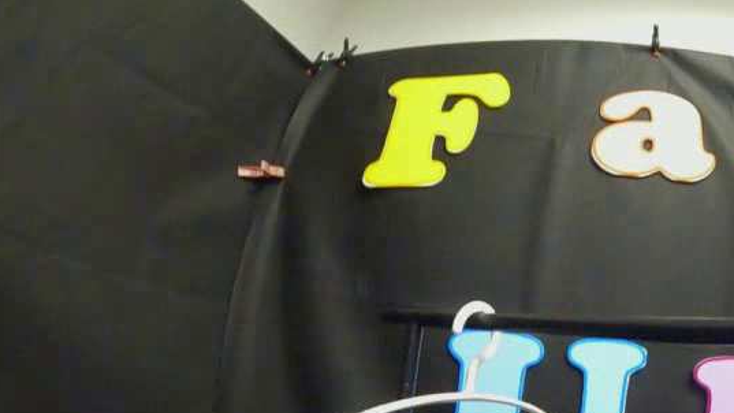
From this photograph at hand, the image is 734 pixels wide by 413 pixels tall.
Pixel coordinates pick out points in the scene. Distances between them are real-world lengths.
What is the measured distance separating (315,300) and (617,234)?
599mm

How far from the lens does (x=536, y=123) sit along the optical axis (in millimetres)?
819

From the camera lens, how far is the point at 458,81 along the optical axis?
958 mm

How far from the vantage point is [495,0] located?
1.408m

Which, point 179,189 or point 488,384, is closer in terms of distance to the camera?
point 488,384

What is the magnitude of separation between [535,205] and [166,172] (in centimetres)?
75.9

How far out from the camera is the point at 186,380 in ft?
2.715

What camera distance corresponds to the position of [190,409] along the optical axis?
0.811m

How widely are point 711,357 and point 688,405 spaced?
0.304 feet

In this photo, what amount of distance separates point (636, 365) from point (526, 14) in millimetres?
1282

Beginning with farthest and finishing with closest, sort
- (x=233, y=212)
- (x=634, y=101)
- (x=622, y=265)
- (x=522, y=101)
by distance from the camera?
(x=233, y=212)
(x=522, y=101)
(x=634, y=101)
(x=622, y=265)

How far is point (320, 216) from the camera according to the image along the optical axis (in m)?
0.968

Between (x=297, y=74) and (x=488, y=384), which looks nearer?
(x=488, y=384)

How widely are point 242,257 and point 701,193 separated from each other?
973 mm

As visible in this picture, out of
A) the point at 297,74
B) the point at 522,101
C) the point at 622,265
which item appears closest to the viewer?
the point at 622,265

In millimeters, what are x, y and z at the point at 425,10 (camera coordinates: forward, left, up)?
(1559, -152, 876)

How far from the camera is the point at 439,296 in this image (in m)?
0.754

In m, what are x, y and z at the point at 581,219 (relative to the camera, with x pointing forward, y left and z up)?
(0.687, -0.364, -0.016)

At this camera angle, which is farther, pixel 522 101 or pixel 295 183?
pixel 295 183

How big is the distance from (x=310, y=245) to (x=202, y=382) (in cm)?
41.8

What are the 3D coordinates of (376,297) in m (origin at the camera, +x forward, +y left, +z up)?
(0.814, -0.015, -0.193)

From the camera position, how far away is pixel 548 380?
58.3cm

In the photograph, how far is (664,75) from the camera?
744 mm
